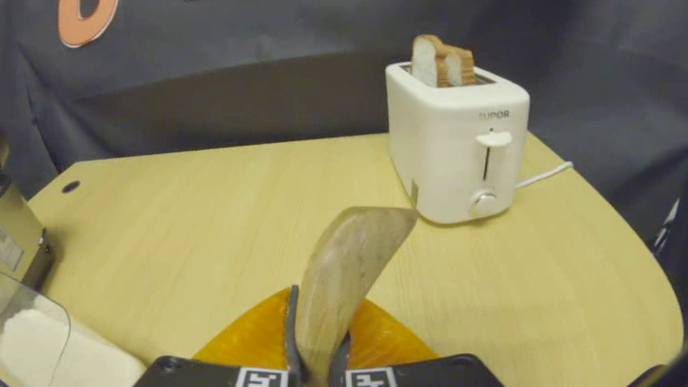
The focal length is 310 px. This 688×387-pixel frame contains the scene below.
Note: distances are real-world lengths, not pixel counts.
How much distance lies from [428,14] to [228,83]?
37.1 centimetres

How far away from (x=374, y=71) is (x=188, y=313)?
459 mm

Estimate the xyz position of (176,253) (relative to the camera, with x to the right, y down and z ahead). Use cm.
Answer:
(-20.0, 8.6, 33.1)

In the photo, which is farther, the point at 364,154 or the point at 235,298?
the point at 364,154

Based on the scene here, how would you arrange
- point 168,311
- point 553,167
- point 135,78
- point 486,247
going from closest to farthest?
point 168,311, point 486,247, point 553,167, point 135,78

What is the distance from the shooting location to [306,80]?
1.602ft

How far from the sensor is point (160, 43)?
46.9cm

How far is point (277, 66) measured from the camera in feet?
1.556

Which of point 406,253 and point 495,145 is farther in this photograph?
point 406,253

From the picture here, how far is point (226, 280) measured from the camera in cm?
29.5

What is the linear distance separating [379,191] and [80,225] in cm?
50.3

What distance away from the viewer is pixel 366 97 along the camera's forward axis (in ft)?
1.647

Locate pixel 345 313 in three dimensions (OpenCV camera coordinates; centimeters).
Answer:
(0.1, 4.5, 9.6)

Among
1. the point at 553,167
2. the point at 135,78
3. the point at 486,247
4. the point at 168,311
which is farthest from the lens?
the point at 135,78

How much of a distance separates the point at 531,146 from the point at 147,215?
25.04 inches

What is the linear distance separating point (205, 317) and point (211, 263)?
0.083 metres

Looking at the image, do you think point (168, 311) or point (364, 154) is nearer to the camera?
point (168, 311)

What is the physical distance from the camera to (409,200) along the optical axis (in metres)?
0.389

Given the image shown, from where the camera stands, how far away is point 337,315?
0.311 feet

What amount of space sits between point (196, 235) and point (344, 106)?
0.340 metres

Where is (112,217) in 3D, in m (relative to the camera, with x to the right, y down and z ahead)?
(-0.379, 0.051, 0.409)

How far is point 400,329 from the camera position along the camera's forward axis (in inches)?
4.21

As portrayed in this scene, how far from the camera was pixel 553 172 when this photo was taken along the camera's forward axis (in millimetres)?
383
